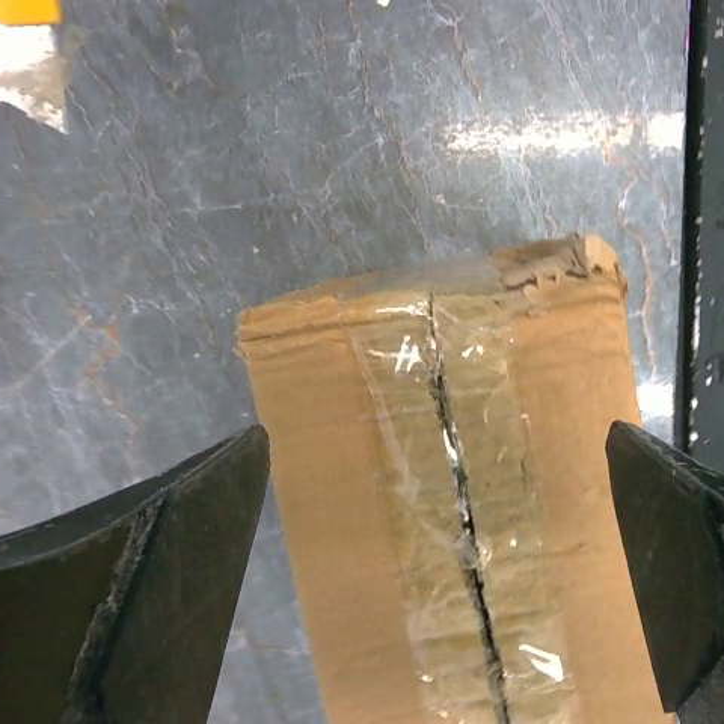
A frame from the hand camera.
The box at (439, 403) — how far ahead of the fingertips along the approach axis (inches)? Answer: Approx. 0.8 in.
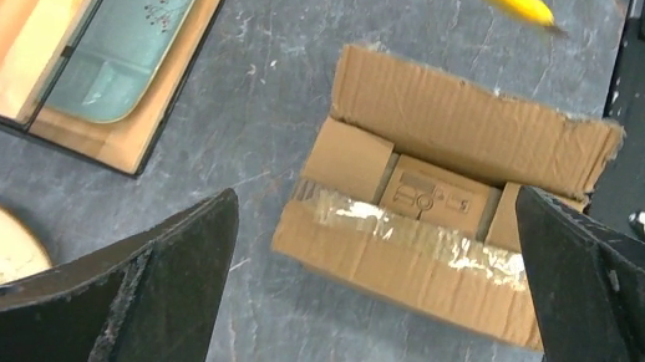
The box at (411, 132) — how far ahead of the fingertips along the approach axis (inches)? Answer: Approx. 6.1 in.
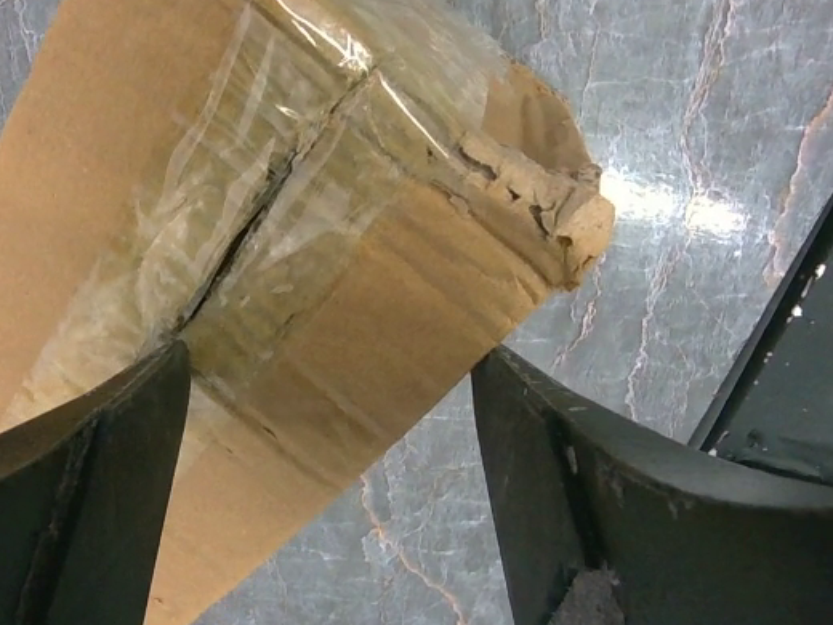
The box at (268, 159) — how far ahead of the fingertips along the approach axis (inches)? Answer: Approx. 0.5 in.
